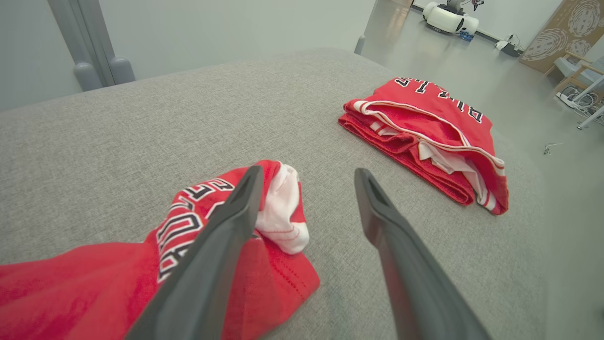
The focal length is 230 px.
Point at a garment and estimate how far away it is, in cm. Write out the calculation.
Position in the image: (424, 128)
Opposite edges: (373, 94), (506, 182)
Span in the image = sqrt((506 - 373)^2 + (182 - 94)^2) = 159 px
Physical span ≈ 17.1 cm
Depth = focal length * physical span / span in the image = 230 * 17.1 / 159 = 24.7 cm
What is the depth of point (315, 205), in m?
0.18
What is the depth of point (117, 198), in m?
0.15
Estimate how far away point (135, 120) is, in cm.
20.6
